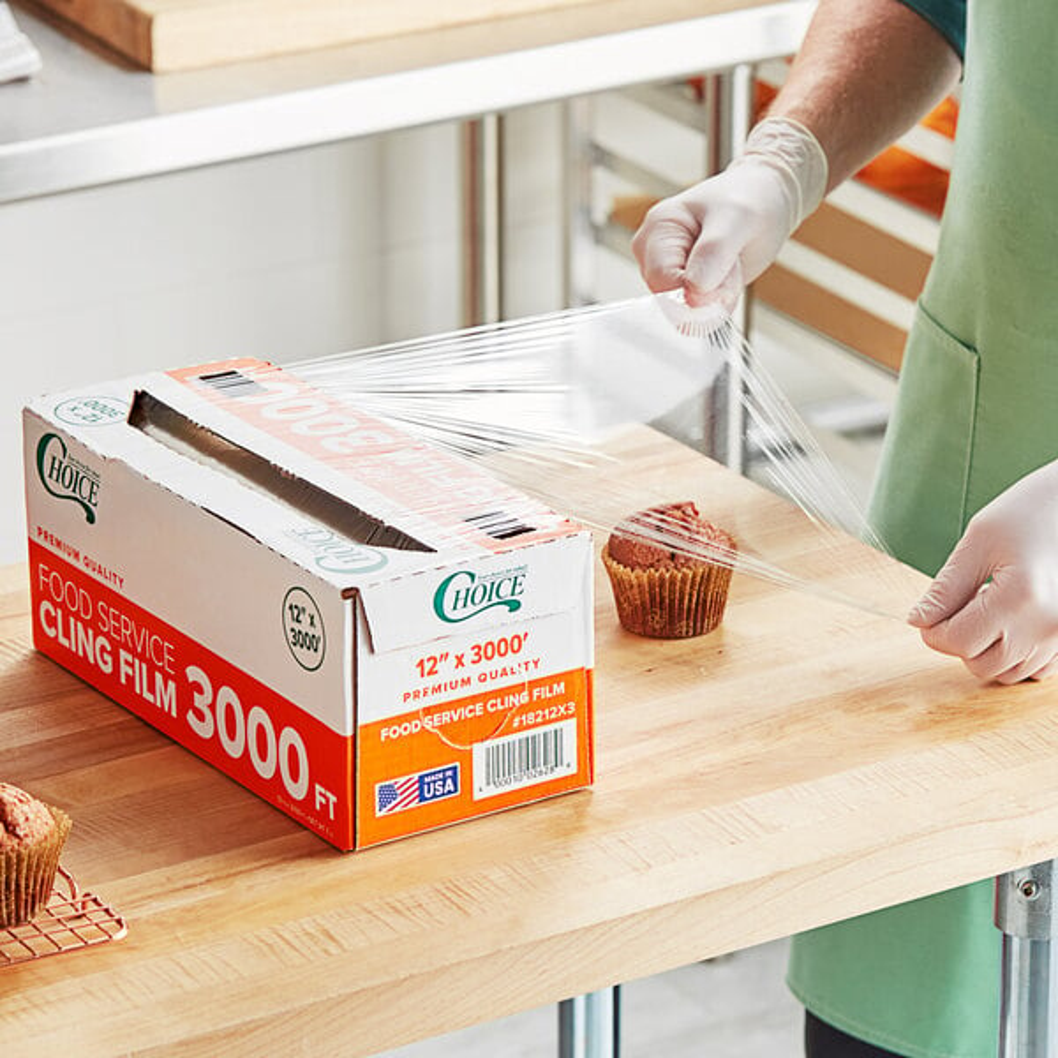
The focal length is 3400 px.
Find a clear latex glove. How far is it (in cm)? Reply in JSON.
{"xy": [734, 217], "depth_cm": 206.1}
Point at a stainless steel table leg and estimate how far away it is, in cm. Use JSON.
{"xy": [720, 156], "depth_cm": 296.3}
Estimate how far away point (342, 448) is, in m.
1.716
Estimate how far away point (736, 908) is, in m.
1.605
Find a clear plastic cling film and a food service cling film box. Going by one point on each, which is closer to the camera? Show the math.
Clear plastic cling film: at (632, 438), depth ≈ 198.0 cm
Food service cling film box: at (311, 598), depth ≈ 159.0 cm
Depths: 159.0 < 198.0
Answer: food service cling film box
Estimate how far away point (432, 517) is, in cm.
164.7
